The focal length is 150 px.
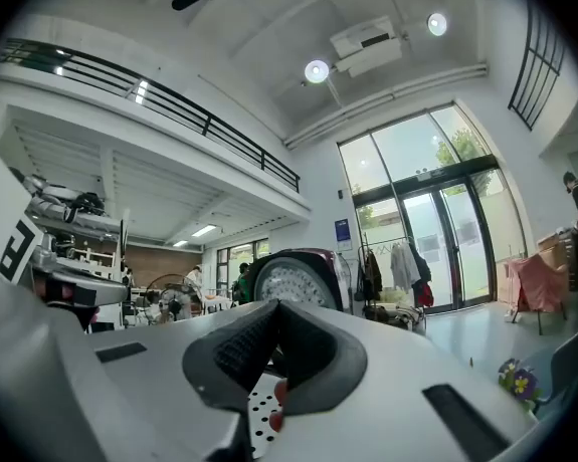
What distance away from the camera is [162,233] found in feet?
14.272

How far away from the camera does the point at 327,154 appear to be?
3.817 metres

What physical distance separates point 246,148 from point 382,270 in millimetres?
3534

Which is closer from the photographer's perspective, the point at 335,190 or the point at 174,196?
the point at 174,196

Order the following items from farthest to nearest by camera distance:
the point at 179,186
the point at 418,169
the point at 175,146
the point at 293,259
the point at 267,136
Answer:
the point at 267,136, the point at 418,169, the point at 179,186, the point at 175,146, the point at 293,259

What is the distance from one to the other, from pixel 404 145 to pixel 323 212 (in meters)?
2.588

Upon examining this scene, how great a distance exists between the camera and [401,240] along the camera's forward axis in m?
2.593

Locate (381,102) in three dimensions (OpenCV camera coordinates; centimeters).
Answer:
(229.0, -309.3, 272.5)

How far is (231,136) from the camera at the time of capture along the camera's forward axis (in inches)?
93.40

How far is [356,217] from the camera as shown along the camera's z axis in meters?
3.164

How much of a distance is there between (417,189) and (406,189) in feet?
0.760

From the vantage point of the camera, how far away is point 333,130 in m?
3.777

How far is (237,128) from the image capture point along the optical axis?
2733 mm

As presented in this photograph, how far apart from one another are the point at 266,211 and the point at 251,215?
1.485ft

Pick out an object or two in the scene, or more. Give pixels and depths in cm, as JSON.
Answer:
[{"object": "lid", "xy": [297, 280], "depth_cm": 29.6}]

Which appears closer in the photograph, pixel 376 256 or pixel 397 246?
pixel 397 246

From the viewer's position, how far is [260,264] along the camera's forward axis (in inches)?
14.30

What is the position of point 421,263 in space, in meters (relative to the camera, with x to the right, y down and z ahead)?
(2.148, 0.531, 2.015)
